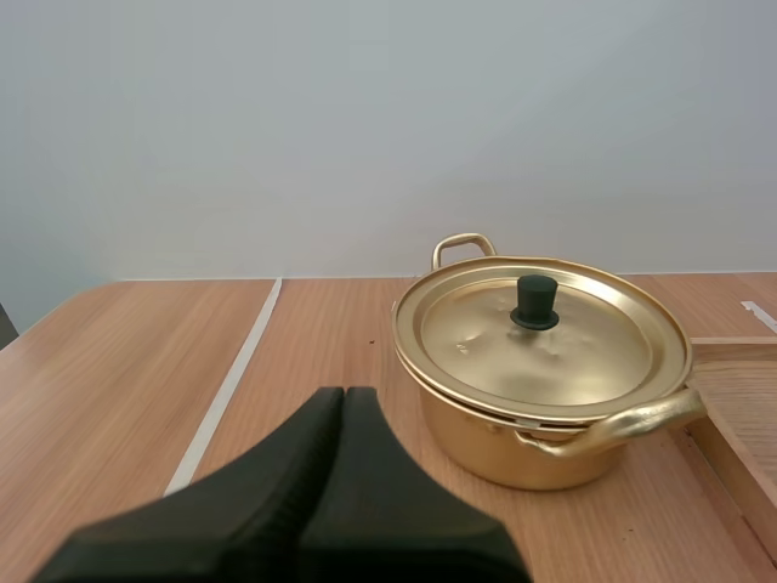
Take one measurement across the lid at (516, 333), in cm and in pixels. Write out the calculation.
True span ≈ 16.7 cm
Edge pixels: (400, 300), (684, 381)
Span in pixels = √((684 − 400)² + (381 − 300)²) = 295 px
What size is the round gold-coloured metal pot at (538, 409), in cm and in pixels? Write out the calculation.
True span ≈ 18.7 cm
Edge pixels: (472, 234), (607, 468)
Span in pixels = √((607 − 472)² + (468 − 234)²) = 270 px
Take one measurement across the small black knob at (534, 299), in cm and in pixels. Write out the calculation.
True span ≈ 3.2 cm
Edge pixels: (534, 275), (534, 329)
Span in pixels = 329 − 275 = 54 px
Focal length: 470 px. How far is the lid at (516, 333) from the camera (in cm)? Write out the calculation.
Distance = focal length × true span ÷ span in pixels = 470 × 16.7 ÷ 295 = 26.6 cm
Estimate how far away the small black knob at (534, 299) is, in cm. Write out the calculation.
Distance = focal length × true span ÷ span in pixels = 470 × 3.2 ÷ 54 = 27.9 cm
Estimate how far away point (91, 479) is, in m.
0.286
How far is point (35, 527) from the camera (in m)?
0.259
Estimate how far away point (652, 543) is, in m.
0.236
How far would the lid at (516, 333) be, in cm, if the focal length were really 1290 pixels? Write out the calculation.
Distance = focal length × true span ÷ span in pixels = 1290 × 16.7 ÷ 295 = 73.0 cm
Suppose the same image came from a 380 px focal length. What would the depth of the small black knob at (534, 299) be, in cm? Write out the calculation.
Distance = focal length × true span ÷ span in pixels = 380 × 3.2 ÷ 54 = 22.5 cm
